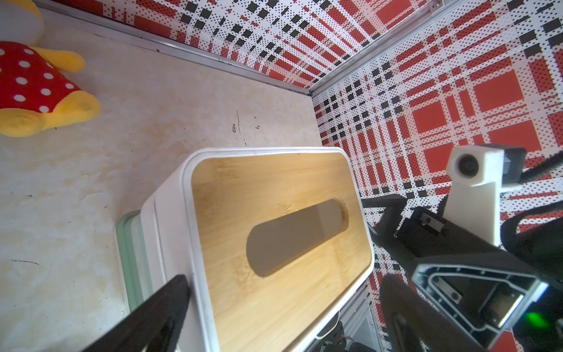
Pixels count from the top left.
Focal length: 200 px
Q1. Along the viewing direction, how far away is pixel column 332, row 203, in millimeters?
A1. Estimated at 181 millimeters.

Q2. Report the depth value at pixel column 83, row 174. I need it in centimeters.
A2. The camera is 29.9 centimeters from pixel column 83, row 174.

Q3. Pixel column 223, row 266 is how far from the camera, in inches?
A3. I'd say 4.0 inches.

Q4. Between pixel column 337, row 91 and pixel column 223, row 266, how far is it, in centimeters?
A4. I get 78.6 centimeters.

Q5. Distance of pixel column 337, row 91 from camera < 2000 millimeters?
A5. yes

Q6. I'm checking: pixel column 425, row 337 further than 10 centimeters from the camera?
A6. no

